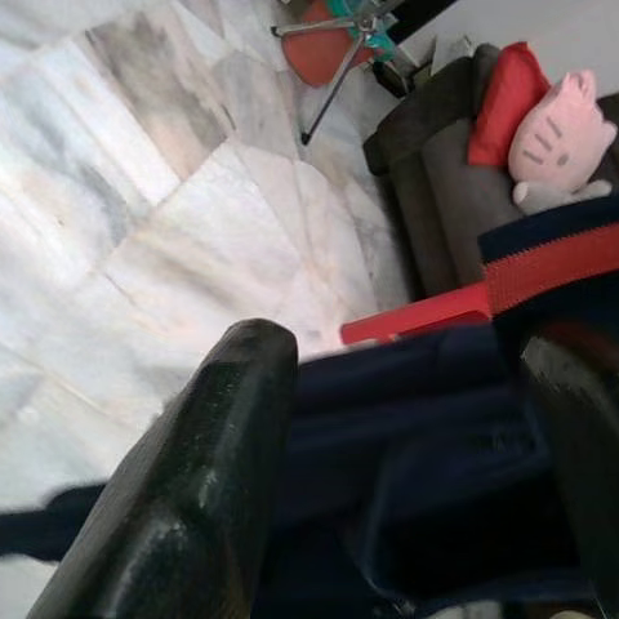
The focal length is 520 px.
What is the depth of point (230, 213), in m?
1.130
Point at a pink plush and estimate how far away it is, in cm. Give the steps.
Location: (561, 141)
Opposite edges: (533, 181), (595, 94)
Size in pixels = √((595 − 533)² + (181 − 94)²) = 107 px
Physical size ≈ 30.9 cm
Depth = focal length × physical size ÷ size in pixels = 520 × 30.9 ÷ 107 = 150.2 cm
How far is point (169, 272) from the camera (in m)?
0.943
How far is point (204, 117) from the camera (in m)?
1.173
